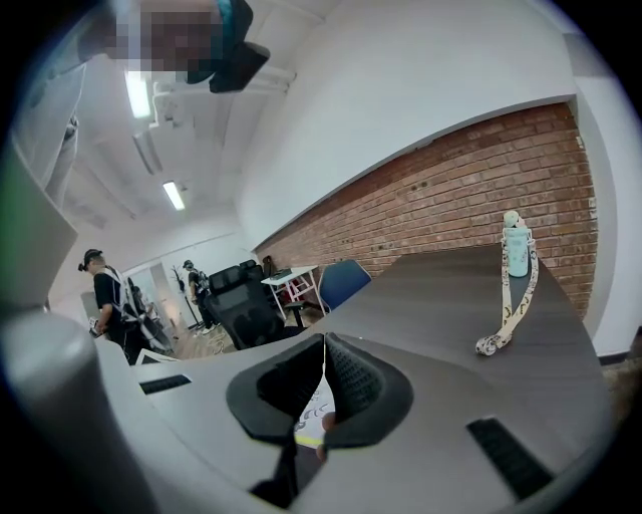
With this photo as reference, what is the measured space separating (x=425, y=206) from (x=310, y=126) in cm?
130.8

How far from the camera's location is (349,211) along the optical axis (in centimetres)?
146.4

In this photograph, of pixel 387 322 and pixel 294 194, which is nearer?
pixel 387 322

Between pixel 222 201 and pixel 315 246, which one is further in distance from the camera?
pixel 222 201

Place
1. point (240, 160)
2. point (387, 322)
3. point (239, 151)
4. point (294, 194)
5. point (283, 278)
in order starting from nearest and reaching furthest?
1. point (387, 322)
2. point (294, 194)
3. point (283, 278)
4. point (239, 151)
5. point (240, 160)

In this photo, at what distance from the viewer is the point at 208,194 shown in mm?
3445

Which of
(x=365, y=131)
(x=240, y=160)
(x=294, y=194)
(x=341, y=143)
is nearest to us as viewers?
(x=365, y=131)

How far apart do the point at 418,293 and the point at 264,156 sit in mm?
2670

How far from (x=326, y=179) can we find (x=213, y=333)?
3.855 meters

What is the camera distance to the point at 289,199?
192.3 centimetres

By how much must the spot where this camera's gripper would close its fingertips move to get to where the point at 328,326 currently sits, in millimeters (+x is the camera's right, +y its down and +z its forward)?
(33, 217, 449)

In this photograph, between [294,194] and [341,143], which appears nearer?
[341,143]

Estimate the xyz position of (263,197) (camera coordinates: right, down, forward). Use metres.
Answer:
(-1.054, -1.081, 2.530)

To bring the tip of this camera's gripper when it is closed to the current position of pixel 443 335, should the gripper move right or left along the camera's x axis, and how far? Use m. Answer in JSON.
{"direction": "right", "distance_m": 0.322}

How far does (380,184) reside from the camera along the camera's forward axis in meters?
1.126

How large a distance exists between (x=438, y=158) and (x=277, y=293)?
9.806ft

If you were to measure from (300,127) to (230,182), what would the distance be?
3.029 metres

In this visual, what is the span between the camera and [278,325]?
1.373m

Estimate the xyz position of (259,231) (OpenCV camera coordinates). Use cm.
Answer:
(-140.7, -57.9, 324.2)

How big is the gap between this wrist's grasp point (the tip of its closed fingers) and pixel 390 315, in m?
0.481

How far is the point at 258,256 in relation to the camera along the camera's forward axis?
4.599 m

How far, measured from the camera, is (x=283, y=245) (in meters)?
2.887

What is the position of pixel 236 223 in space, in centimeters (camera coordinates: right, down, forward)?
(-277.8, -109.6, 448.1)

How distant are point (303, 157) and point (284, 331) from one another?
5.788 feet

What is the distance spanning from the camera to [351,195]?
137.9 cm

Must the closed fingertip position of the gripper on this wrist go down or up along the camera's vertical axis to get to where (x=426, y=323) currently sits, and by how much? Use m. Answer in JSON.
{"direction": "down", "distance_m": 0.145}

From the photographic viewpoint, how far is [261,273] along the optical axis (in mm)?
3231
